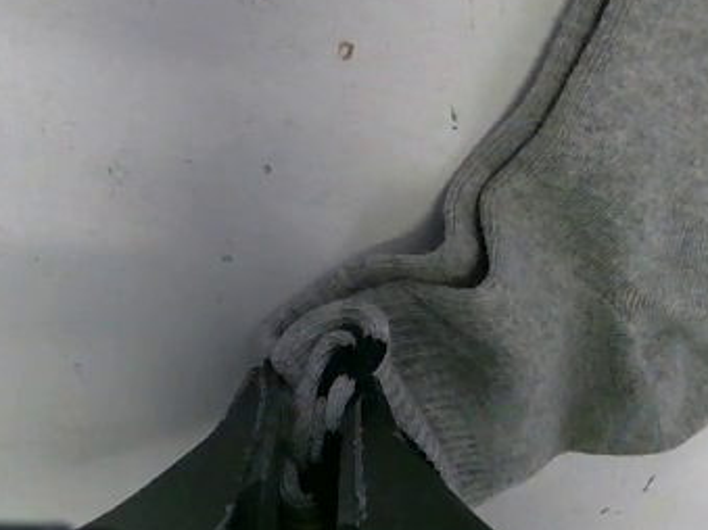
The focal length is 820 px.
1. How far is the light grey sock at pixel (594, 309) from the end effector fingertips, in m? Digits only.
0.064
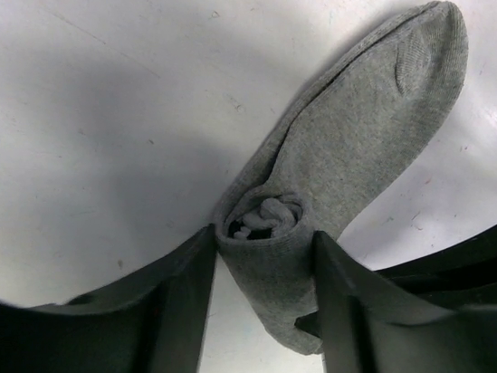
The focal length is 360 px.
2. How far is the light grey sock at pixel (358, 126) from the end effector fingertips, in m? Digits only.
0.072
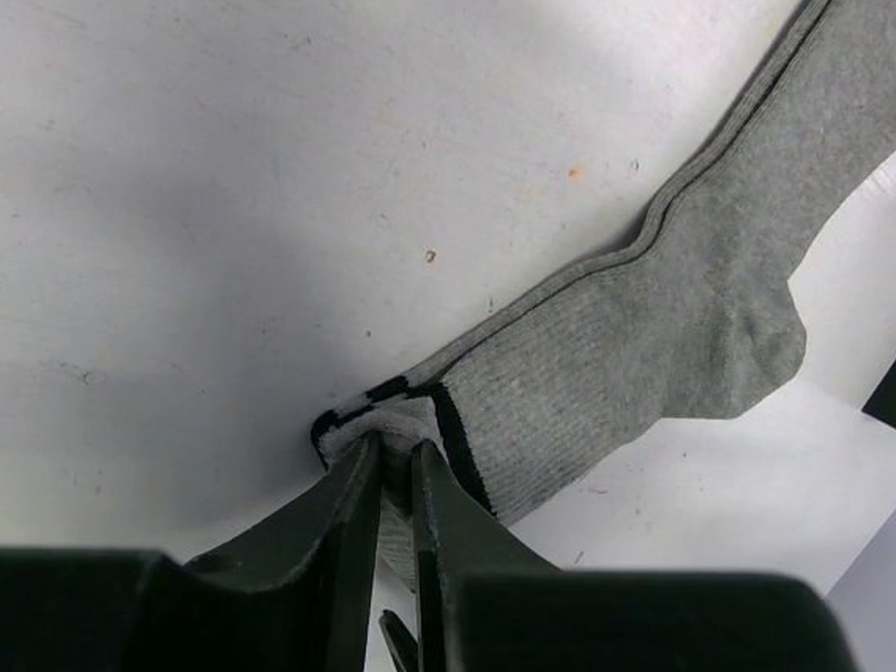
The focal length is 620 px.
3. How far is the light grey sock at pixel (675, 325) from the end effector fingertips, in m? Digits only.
0.103
